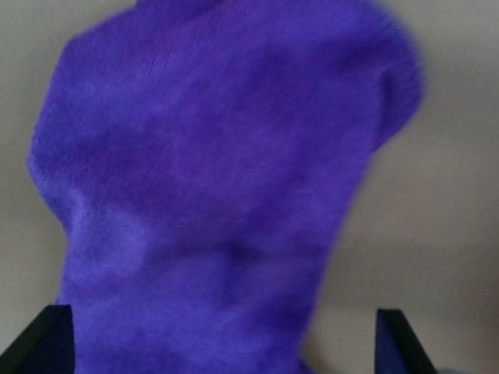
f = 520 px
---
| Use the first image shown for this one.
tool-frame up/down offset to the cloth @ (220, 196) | up by 29 millimetres |
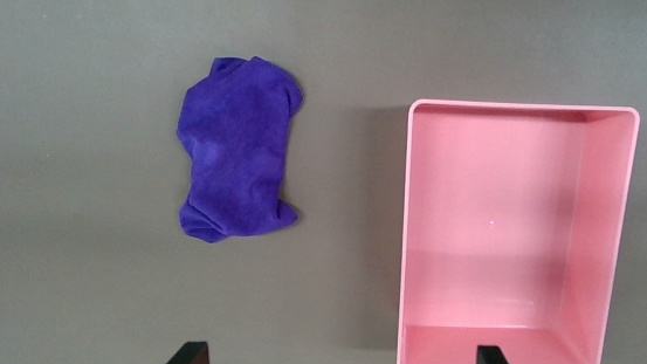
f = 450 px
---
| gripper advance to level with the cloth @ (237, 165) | 401 millimetres |
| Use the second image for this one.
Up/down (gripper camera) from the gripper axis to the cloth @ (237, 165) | up |
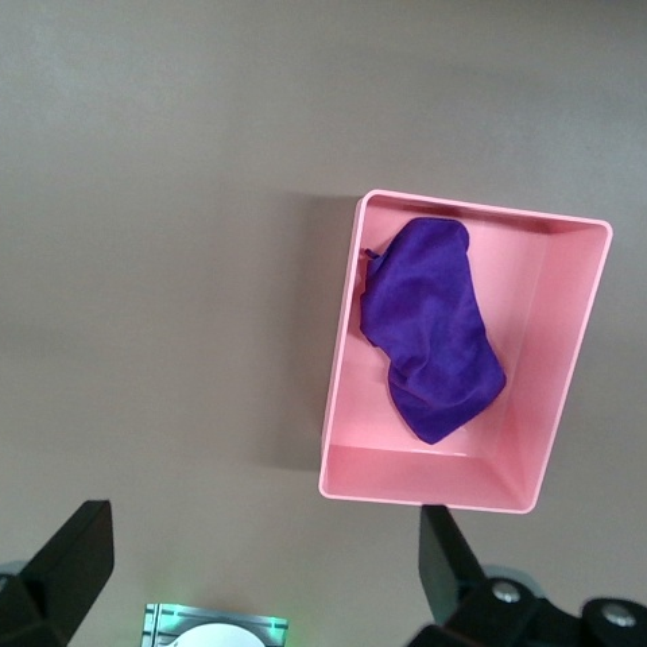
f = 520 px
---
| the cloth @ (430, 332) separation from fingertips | 448 millimetres |
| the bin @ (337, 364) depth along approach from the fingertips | 370 millimetres |
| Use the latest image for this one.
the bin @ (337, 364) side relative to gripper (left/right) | right |
